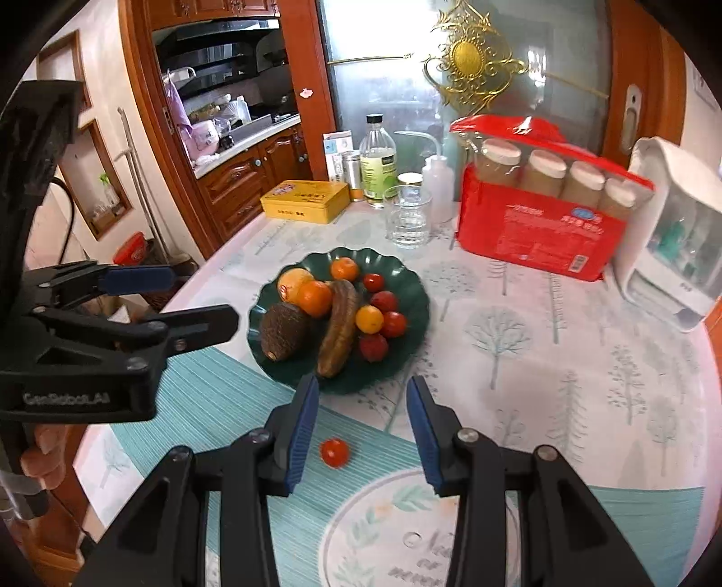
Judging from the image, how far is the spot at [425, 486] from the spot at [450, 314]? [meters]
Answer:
0.222
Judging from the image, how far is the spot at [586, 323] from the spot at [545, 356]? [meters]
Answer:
0.111
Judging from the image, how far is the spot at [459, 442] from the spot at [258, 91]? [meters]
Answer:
2.397
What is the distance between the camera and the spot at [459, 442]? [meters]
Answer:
0.076
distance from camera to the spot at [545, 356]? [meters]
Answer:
0.299
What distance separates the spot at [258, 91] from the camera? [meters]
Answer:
1.514
